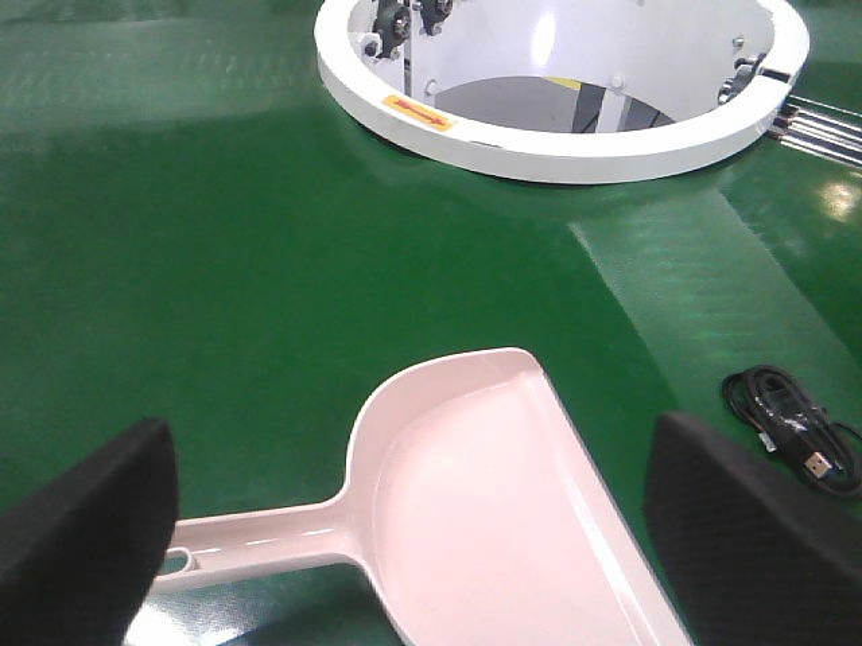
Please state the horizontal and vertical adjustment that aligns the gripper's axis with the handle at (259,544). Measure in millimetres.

74 mm to the left, 163 mm down

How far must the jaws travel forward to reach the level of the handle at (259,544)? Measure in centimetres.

15.9 cm

